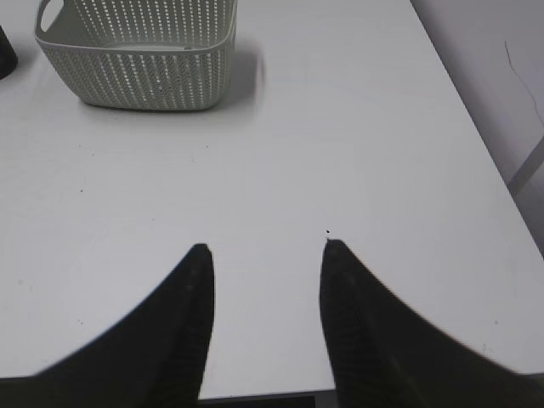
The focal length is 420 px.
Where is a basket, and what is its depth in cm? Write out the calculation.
Pixel: (127, 54)
Opposite edges: (46, 55), (233, 55)
Span in the image = 233 − 46 = 187 px
True span ≈ 18.9 cm
Depth = focal length × true span / span in the image = 420 × 18.9 / 187 = 42.4 cm
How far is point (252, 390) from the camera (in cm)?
30.7
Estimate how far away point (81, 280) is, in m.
0.357
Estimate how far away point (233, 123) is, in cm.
47.5
